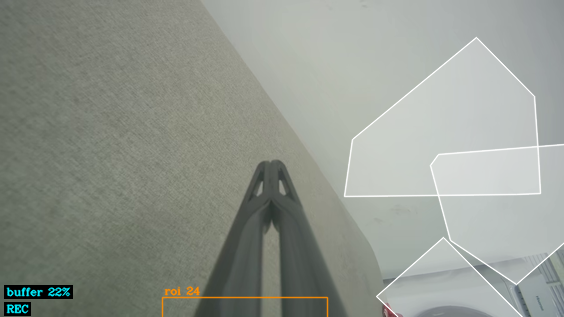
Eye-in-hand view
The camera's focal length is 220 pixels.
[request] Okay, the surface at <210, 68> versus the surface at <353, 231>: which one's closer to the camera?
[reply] That's the surface at <210, 68>.
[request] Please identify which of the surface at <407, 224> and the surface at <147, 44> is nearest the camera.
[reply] That's the surface at <147, 44>.
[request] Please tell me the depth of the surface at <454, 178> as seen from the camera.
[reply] Looks like 72.0 cm.
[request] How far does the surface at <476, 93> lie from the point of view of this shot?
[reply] That's 55.4 cm.
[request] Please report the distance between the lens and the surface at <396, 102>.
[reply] I'd say 60.1 cm.
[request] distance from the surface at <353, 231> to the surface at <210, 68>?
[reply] About 45.4 cm.
